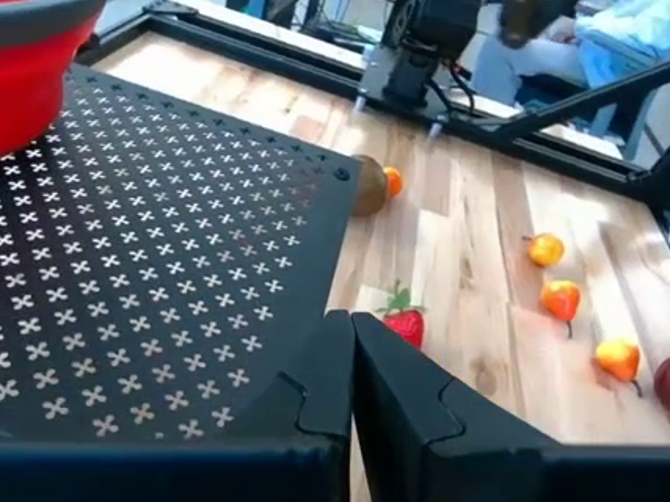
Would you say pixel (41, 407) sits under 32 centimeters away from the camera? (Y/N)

Y

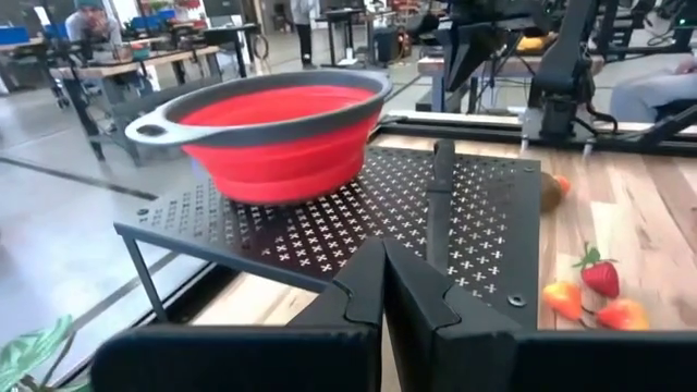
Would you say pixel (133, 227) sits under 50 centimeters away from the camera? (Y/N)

Y

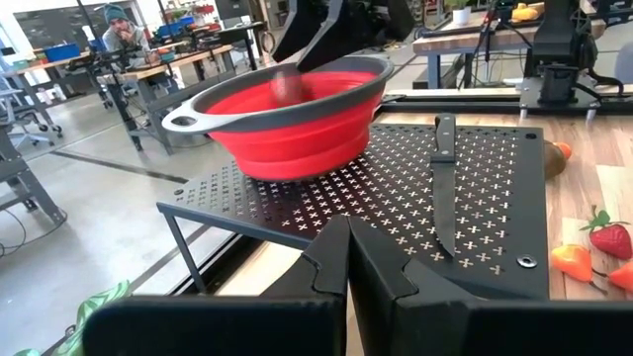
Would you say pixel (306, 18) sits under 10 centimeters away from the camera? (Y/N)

N

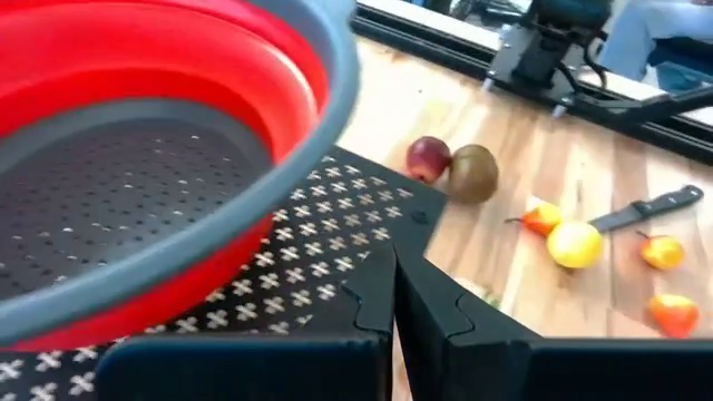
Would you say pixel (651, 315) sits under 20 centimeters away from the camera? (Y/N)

N

